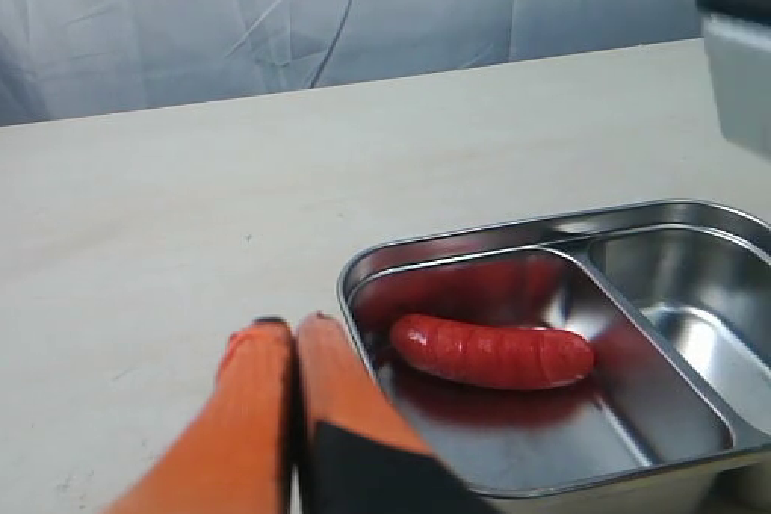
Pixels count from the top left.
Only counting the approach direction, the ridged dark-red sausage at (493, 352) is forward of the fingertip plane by 198 millimeters.
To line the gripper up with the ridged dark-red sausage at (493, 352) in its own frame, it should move 96 millimeters to the right and 128 millimeters down.
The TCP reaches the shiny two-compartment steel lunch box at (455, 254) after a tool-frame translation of 84 millimeters to the right, 96 millimeters down and 235 millimeters forward.
